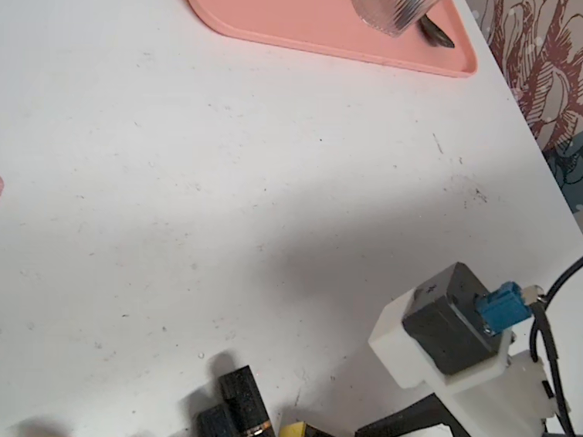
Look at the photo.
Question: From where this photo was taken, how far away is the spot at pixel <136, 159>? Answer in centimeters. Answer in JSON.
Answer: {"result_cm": 30.1}

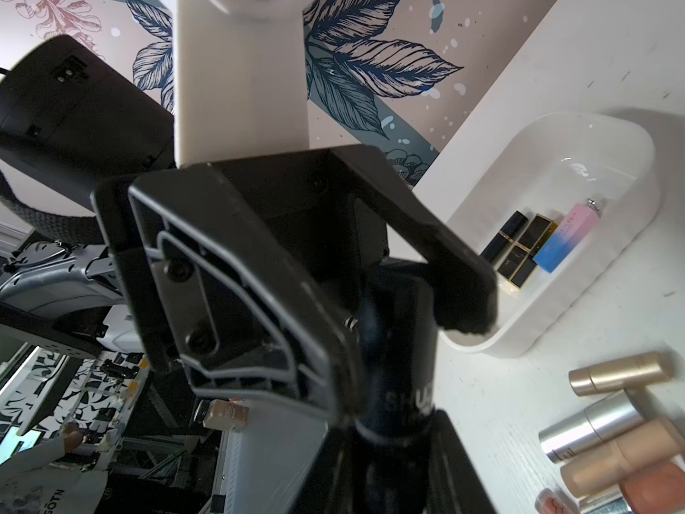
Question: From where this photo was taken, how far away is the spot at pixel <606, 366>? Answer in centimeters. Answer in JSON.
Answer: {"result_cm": 22.3}

